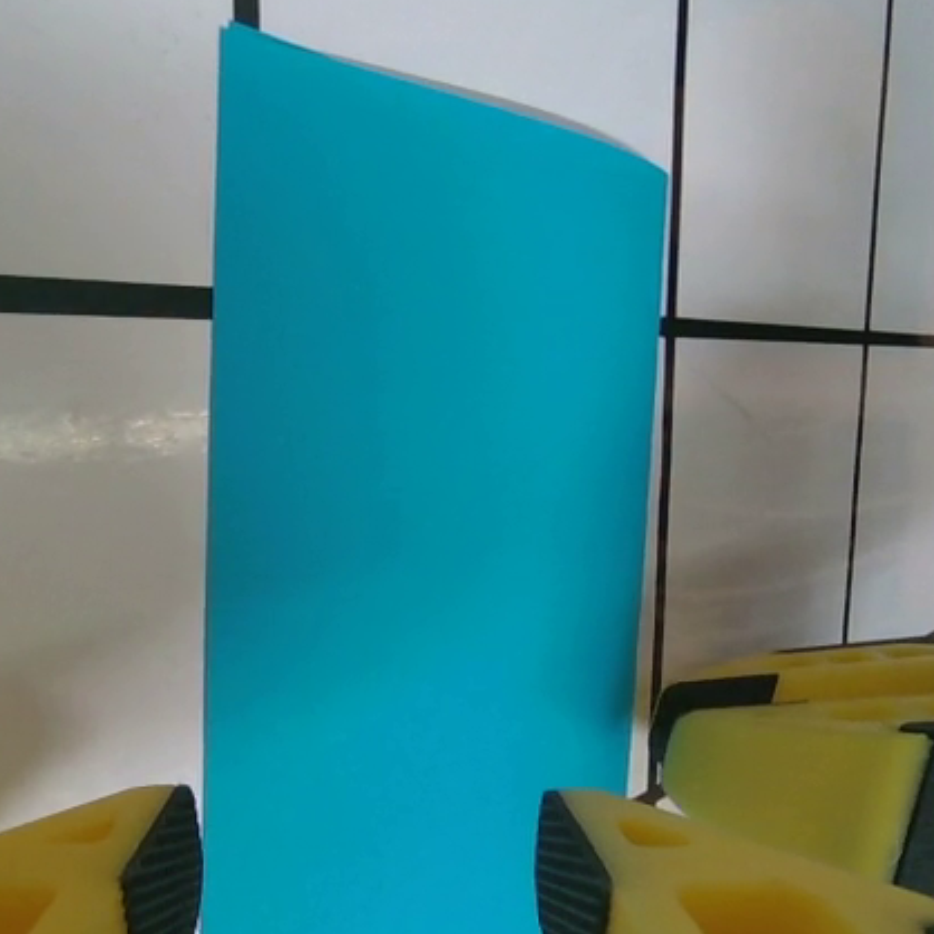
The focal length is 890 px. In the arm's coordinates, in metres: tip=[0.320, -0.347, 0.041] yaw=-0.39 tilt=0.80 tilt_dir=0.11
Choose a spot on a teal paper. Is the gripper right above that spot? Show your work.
Teal paper: at (441, 260)
Spot straight below the gripper: (209, 744)
Offset right in the picture ≈ 0.041 m
Offset up in the picture ≈ 0.066 m
Picture right, in the arm's axes = (cos(yaw), sin(yaw)) = (cos(-0.39), sin(-0.39)) = (0.925, -0.380)
Picture up, in the arm's axes = (-sin(yaw), cos(yaw)) = (0.380, 0.925)
Move = offset right × picture right + offset up × picture up = 0.041 × (0.925, -0.380) + 0.066 × (0.380, 0.925) = (0.063, 0.045) m
Target = tip + move = (0.320, -0.347) + (0.063, 0.045) = (0.383, -0.302) m
Distance to move = √(0.063² + 0.045²) = 0.077 m
Lined up (within 0.02 m)? 0.077 ≥ 0.02, so no
